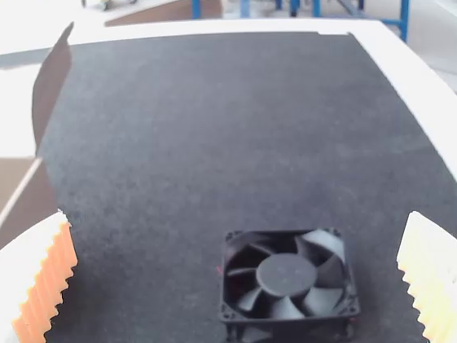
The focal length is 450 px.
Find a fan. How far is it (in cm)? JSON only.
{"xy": [286, 278], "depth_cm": 30.7}
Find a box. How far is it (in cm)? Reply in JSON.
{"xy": [9, 103], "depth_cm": 39.0}
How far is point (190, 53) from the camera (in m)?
0.84
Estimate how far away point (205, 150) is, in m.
0.52
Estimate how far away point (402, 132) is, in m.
0.55
